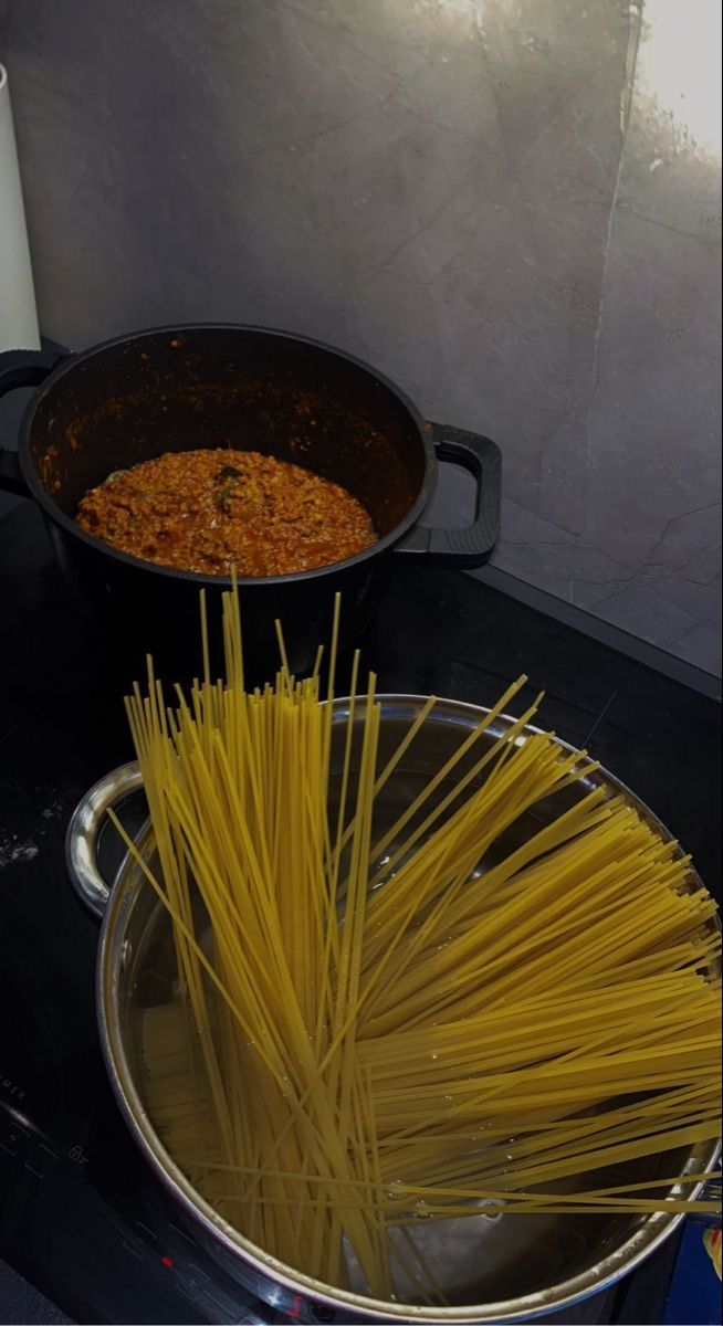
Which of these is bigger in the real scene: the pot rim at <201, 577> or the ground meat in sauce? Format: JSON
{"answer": "pot rim"}
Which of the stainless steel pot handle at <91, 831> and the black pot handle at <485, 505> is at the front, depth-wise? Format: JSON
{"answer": "stainless steel pot handle"}
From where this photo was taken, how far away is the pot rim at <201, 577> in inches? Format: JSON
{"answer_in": 37.0}
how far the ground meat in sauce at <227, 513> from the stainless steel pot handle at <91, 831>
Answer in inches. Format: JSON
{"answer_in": 11.1}
